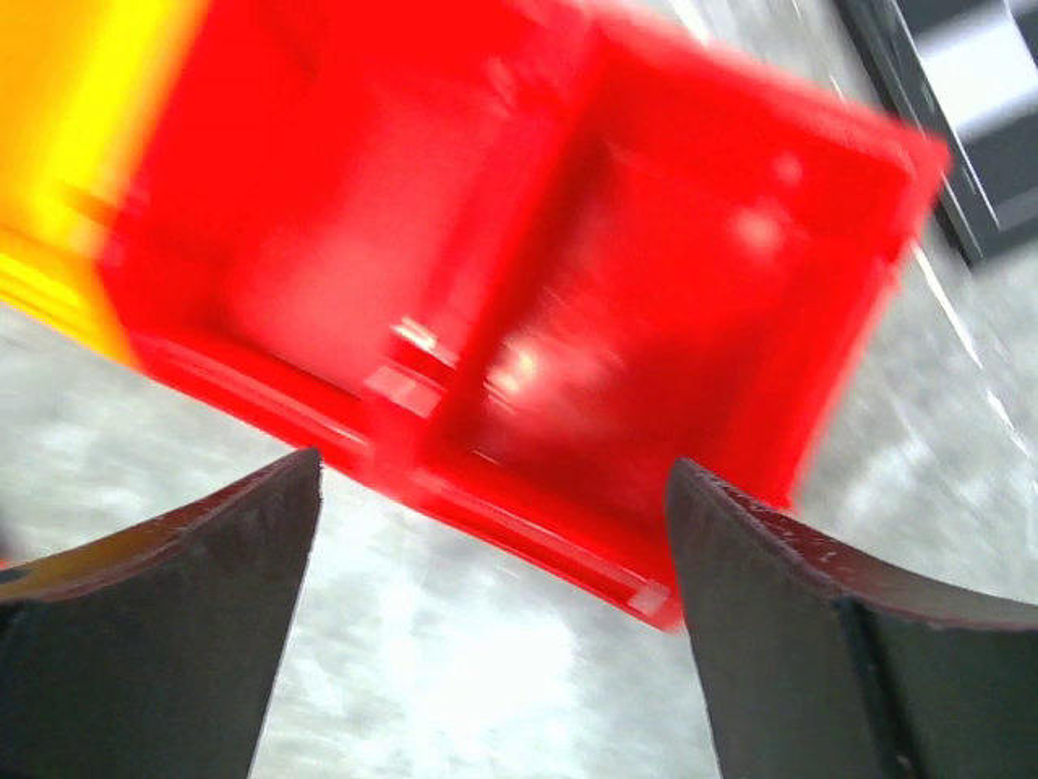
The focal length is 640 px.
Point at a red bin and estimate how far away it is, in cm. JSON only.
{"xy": [510, 252], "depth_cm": 21.7}
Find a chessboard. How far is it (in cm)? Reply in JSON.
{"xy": [952, 64], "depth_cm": 23.8}
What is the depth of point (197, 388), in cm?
24.5
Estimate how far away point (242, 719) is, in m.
0.11
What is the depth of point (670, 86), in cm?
19.9
